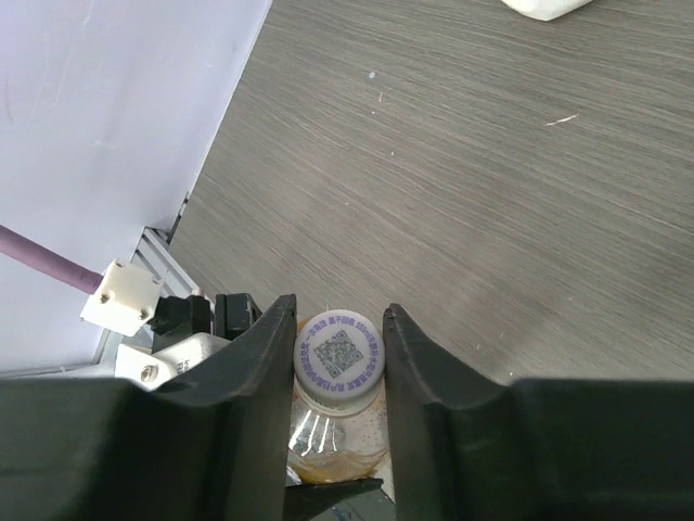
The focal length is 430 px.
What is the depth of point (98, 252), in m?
0.661
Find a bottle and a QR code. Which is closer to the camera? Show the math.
Bottle: pixel (338, 433), depth: about 15.8 cm
QR code: pixel (338, 353), depth: about 13.4 cm
Compare the depths: 13.4 < 15.8
Answer: QR code
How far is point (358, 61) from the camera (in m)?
0.473
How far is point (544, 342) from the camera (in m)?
0.340
